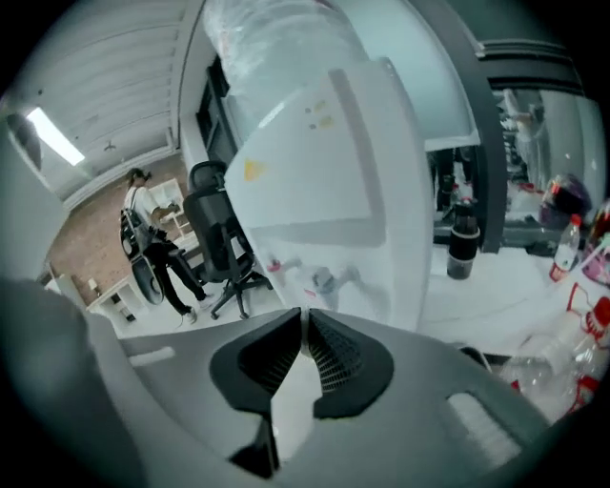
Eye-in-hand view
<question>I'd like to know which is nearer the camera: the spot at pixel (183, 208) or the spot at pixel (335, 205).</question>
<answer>The spot at pixel (335, 205)</answer>
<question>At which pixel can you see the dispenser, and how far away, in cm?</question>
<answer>(314, 181), 10.3 cm</answer>
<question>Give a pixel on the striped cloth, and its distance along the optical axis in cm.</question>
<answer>This photo doesn't show any striped cloth.</answer>
